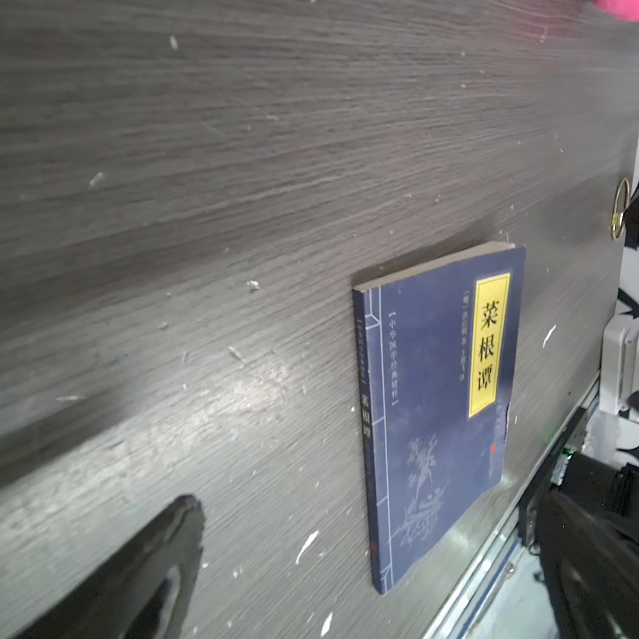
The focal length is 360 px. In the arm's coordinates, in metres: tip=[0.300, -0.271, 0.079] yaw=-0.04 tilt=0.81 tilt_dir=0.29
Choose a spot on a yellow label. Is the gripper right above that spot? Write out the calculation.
Yellow label: at (491, 289)
Where the gripper would land: (243, 423)
Error right in the image ~ 0.163 m
Error up in the image ~ 0.031 m
Image right, in the arm's axes = (cos(yaw), sin(yaw)) = (cos(-0.04), sin(-0.04)) = (0.999, -0.040)
Image up, in the arm's axes = (-sin(yaw), cos(yaw)) = (0.040, 0.999)
Move = error right * image right + error up * image up = 0.163 * (0.999, -0.040) + 0.031 * (0.040, 0.999) = (0.164, 0.024) m
New position = tip + move = (0.300, -0.271) + (0.164, 0.024) = (0.464, -0.247) m
Length of the move = sqrt(0.164**2 + 0.024**2) = 0.166 m
Lined up (within 0.02 m)? 0.166 >= 0.02, so no
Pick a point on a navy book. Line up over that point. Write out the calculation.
Navy book: at (437, 316)
Where the gripper would land: (243, 423)
Error right in the image ~ 0.110 m
Error up in the image ~ 0.022 m
Image right, in the arm's axes = (cos(yaw), sin(yaw)) = (cos(-0.04), sin(-0.04)) = (0.999, -0.040)
Image up, in the arm's axes = (-sin(yaw), cos(yaw)) = (0.040, 0.999)
Move = error right * image right + error up * image up = 0.110 * (0.999, -0.040) + 0.022 * (0.040, 0.999) = (0.111, 0.018) m
New position = tip + move = (0.300, -0.271) + (0.111, 0.018) = (0.411, -0.253) m
Length of the move = sqrt(0.111**2 + 0.018**2) = 0.112 m
Lined up before moving (within 0.02 m)? 0.112 >= 0.02, so no
